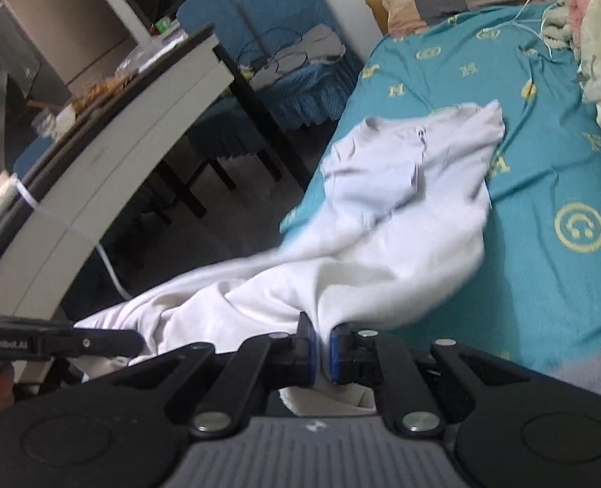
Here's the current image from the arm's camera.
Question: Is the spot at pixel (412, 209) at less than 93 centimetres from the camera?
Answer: yes

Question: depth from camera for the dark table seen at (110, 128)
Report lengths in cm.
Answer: 69.2 centimetres

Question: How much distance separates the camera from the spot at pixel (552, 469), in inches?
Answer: 1.5 inches

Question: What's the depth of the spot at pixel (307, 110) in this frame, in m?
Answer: 1.336 metres

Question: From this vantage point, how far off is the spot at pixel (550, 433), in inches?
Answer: 1.8 inches

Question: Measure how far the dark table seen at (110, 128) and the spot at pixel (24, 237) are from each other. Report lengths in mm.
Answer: 308 millimetres

